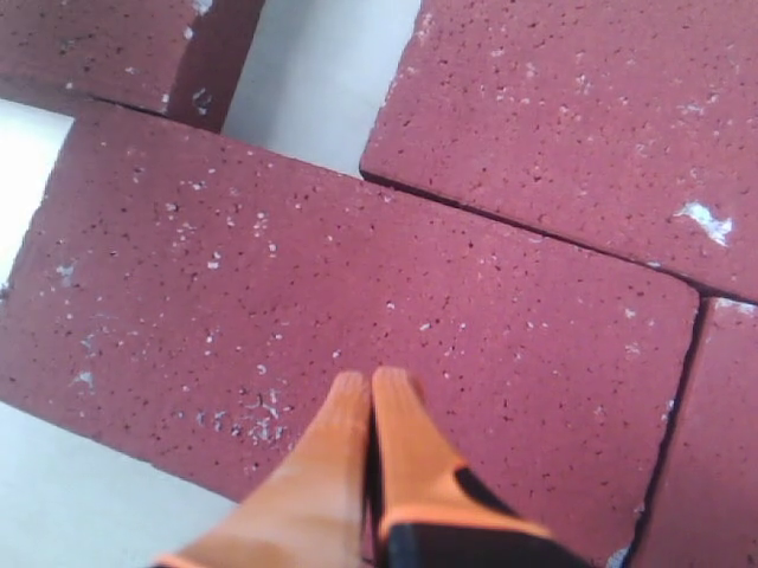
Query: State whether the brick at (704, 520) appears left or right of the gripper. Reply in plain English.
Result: Looks like right.
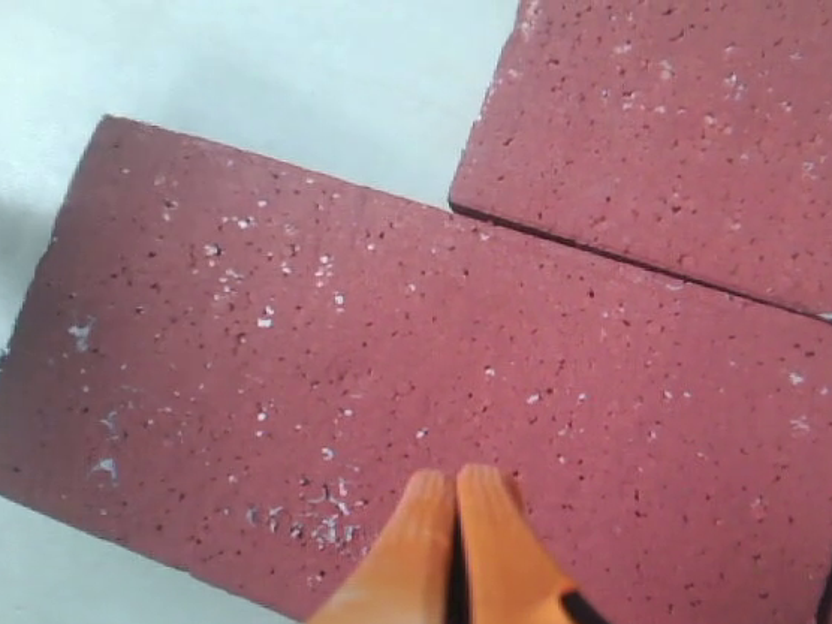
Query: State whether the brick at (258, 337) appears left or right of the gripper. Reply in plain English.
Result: Looks like left.
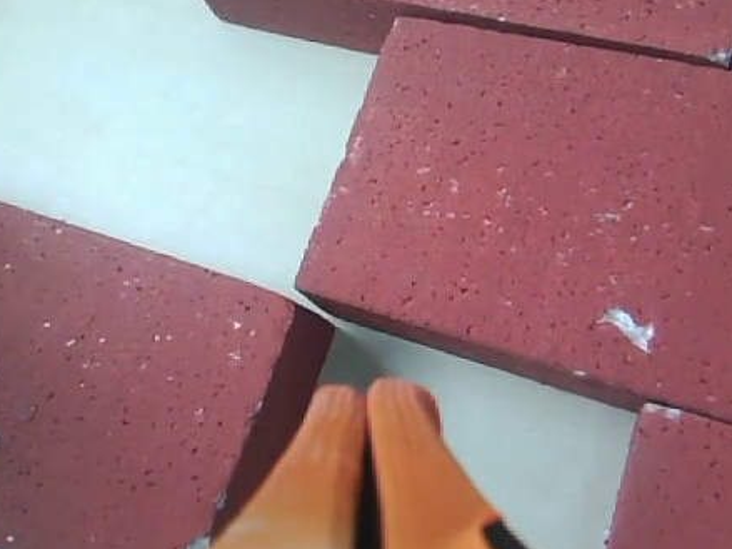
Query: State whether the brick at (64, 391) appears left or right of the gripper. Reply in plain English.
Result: Looks like left.
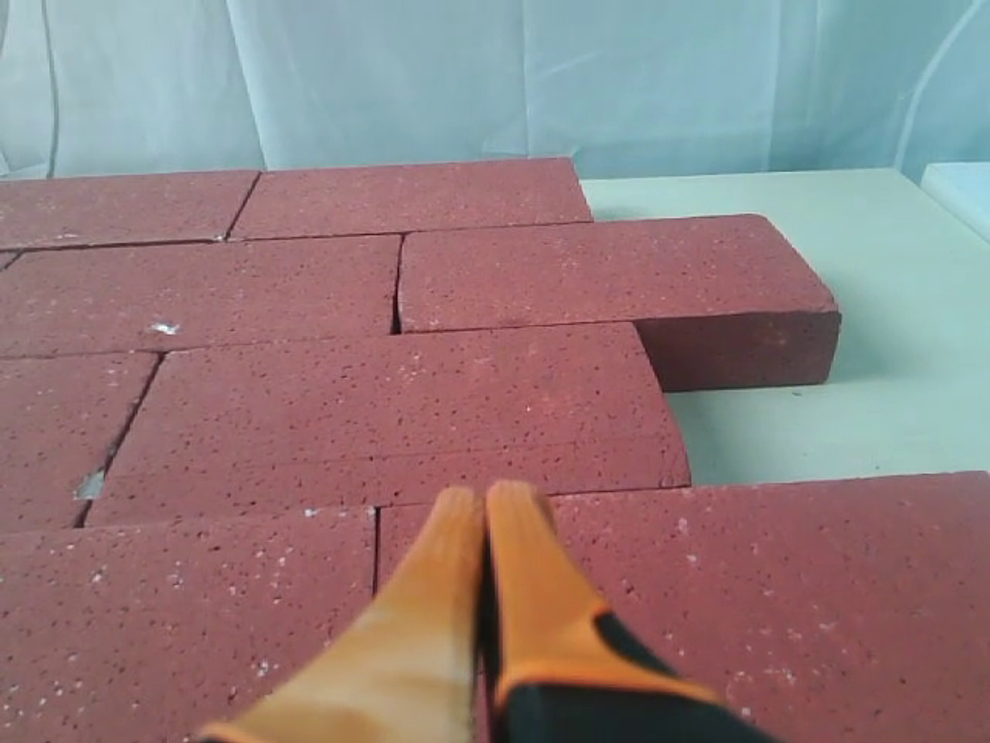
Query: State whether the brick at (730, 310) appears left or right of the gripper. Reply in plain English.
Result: Looks like right.
